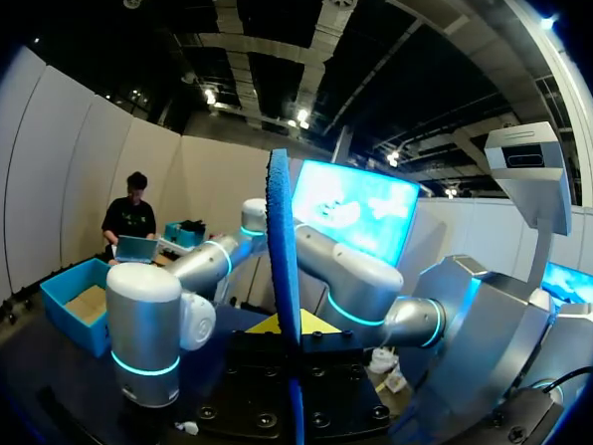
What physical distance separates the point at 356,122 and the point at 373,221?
432.5 cm

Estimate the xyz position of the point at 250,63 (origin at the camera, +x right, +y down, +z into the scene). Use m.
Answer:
(-0.989, -3.474, 3.535)

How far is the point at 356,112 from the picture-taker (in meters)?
4.476

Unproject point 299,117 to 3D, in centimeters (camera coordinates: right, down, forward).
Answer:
(10.0, -289.0, 531.9)

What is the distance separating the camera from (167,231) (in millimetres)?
1765

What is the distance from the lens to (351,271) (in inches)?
13.33

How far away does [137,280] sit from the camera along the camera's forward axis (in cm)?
16.5

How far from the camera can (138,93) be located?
350.0 centimetres

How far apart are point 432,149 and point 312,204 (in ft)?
16.047

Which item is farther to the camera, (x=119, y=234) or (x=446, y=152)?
(x=446, y=152)

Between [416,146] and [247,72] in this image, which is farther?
[416,146]

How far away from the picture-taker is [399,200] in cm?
144.1

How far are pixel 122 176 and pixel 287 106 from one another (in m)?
4.492

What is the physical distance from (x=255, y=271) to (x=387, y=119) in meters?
4.510

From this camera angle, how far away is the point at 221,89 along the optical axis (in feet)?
15.465

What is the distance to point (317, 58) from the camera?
3.014m

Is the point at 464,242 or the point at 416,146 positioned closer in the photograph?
the point at 464,242
